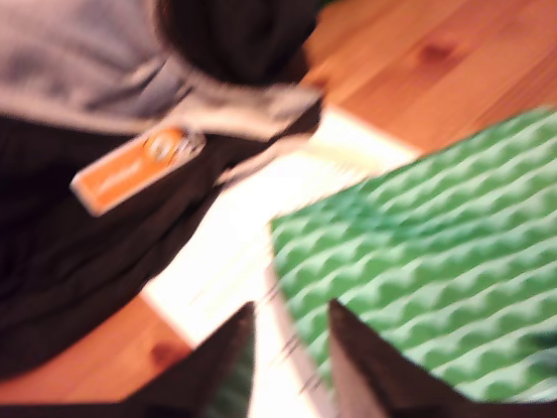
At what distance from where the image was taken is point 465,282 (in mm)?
262

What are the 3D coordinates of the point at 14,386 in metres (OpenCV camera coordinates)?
(-0.179, 0.120, 0.307)

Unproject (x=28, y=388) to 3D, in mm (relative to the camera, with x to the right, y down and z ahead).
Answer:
(-168, 120, 305)

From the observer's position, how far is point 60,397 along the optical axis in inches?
11.77

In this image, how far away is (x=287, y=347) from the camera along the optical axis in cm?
29.8

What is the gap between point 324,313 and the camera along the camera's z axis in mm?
261

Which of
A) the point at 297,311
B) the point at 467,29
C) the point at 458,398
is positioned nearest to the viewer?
the point at 458,398

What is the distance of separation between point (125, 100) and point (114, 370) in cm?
19.9

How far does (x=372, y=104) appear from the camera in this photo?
40.3 cm

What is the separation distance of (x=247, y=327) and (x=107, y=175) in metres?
0.27

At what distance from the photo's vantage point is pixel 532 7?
442 millimetres

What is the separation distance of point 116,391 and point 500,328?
0.778ft

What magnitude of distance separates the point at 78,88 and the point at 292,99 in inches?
6.42

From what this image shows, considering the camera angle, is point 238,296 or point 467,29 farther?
point 467,29

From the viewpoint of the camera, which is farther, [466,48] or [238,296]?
[466,48]

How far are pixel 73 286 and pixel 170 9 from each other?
217 mm

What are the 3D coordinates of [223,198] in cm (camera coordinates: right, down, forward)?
(-4.5, -0.8, 36.6)

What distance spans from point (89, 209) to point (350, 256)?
0.675 ft

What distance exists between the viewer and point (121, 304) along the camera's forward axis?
326mm

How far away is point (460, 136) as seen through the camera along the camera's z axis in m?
0.37

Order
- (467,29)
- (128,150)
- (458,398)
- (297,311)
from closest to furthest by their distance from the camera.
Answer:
(458,398) → (297,311) → (128,150) → (467,29)

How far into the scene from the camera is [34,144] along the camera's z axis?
0.32m

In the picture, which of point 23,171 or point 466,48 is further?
point 466,48
